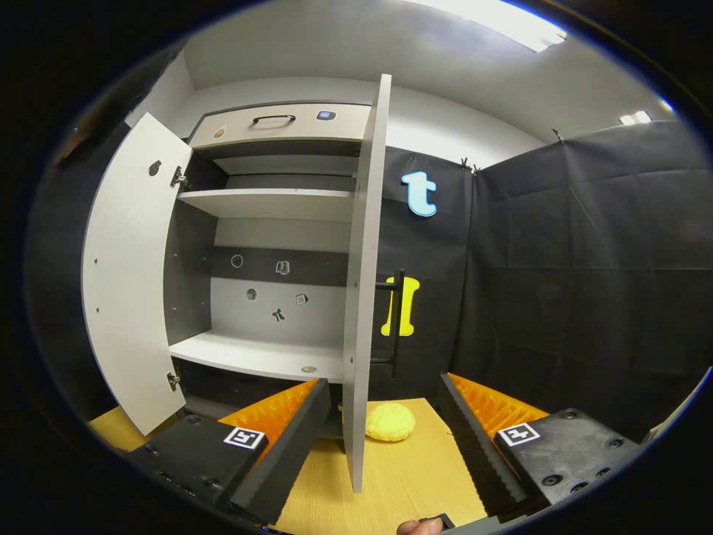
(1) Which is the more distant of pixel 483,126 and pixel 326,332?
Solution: Pixel 483,126
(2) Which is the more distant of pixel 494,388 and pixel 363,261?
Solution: Pixel 494,388
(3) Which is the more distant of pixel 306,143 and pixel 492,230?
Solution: Pixel 492,230
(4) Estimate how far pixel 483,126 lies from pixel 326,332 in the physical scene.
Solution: 200.0cm
